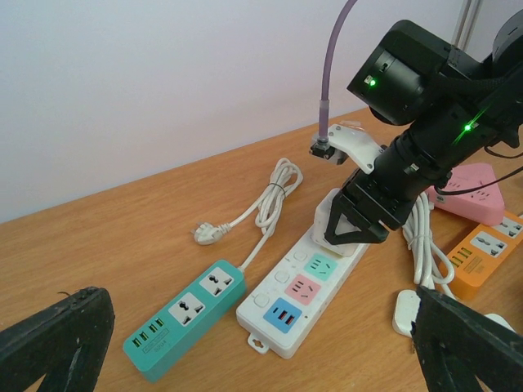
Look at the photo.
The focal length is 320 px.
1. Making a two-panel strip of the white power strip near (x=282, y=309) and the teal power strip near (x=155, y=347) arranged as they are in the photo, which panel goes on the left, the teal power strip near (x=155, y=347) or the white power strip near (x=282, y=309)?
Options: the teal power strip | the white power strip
the teal power strip
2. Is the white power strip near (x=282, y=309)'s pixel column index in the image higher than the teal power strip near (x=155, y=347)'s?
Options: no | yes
yes
